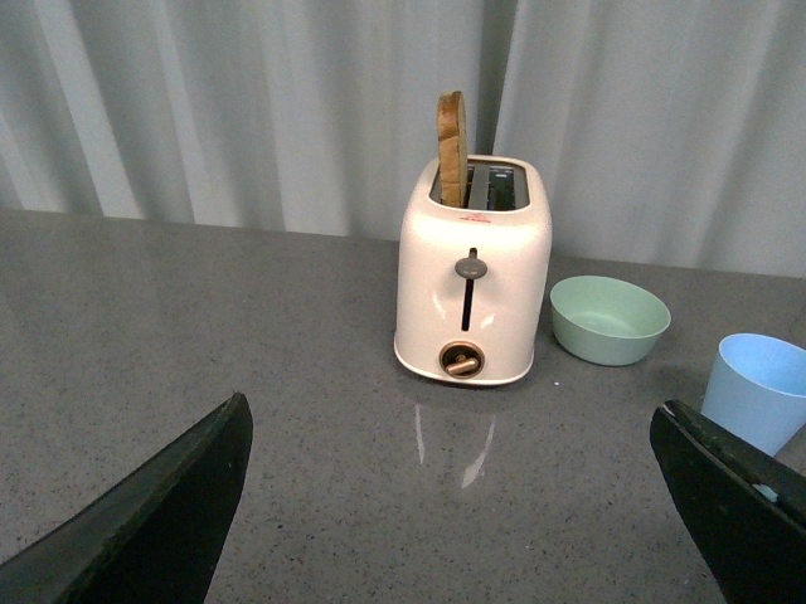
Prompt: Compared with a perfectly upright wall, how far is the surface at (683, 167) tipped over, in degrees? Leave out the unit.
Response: 3

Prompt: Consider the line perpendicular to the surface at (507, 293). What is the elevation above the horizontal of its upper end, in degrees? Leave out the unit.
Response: 4

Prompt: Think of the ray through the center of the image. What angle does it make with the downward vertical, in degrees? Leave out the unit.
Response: 59

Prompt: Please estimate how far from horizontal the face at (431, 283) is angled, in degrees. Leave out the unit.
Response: 88

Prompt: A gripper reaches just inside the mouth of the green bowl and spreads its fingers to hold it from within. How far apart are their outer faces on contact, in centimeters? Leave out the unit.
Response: 12.1

